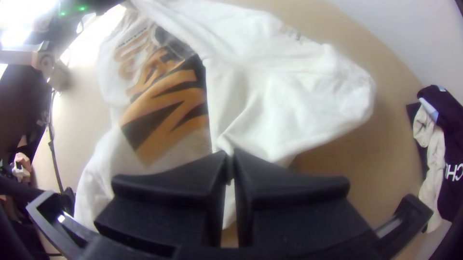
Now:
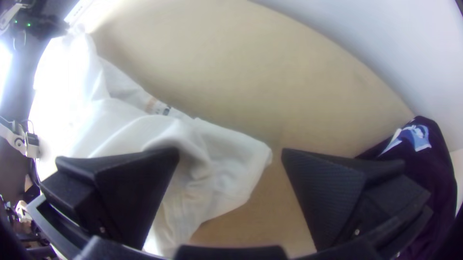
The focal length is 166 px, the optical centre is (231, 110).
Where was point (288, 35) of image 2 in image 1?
[355, 28]
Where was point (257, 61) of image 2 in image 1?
[343, 35]
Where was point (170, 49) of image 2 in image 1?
[280, 13]
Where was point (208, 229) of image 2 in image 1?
[329, 144]
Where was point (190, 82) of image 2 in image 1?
[303, 33]
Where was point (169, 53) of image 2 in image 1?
[280, 14]
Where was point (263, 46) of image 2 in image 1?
[343, 30]
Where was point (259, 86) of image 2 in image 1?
[347, 48]
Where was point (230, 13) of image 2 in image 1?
[317, 7]
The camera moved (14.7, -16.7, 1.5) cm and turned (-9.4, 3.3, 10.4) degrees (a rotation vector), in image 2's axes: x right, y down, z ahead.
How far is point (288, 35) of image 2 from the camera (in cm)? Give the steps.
Same point in image 1: (355, 28)
Lens distortion: too large to triangulate
Depth ~ 24.0 cm
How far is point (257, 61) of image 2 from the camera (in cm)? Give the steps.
Same point in image 1: (343, 35)
Lens distortion: too large to triangulate
Depth ~ 23.0 cm
